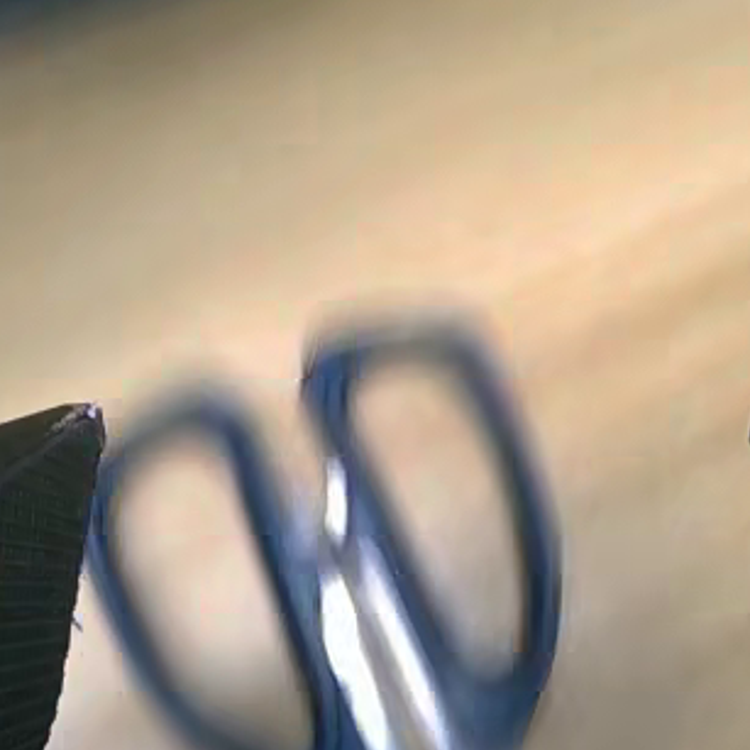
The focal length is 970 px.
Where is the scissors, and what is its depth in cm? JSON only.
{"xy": [382, 668], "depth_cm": 17.1}
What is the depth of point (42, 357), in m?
0.190
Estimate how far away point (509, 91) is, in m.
0.219
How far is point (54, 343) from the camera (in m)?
0.191
